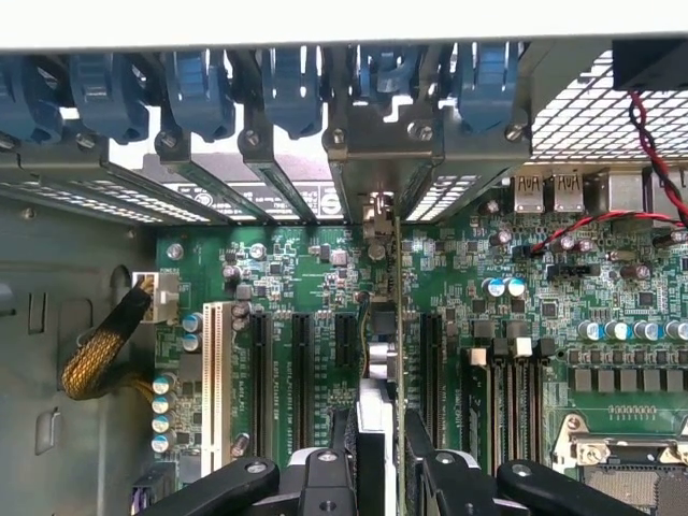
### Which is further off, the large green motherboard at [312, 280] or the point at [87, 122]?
large green motherboard at [312, 280]

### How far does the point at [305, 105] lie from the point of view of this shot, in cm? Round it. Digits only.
9

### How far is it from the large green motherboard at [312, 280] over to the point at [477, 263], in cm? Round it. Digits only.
8

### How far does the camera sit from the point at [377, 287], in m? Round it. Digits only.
0.21

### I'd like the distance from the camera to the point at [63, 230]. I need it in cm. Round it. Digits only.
16

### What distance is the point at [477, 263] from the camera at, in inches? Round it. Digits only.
8

